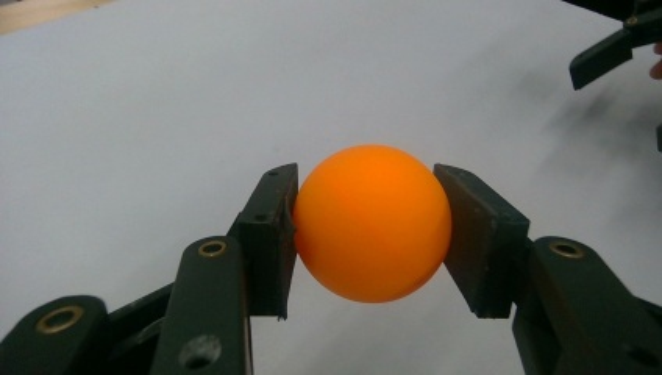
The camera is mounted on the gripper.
Q1. the depth at point 352,53, in centimeters? Answer in a sentence.
A1. It's roughly 30.5 centimetres from the lens.

Q2. the depth at point 505,239, in centimeters? Answer in a sentence.
A2. It's roughly 7.5 centimetres from the lens.

Q3. the depth at point 648,167, in centimeters? Answer in a sentence.
A3. It's roughly 24.5 centimetres from the lens.

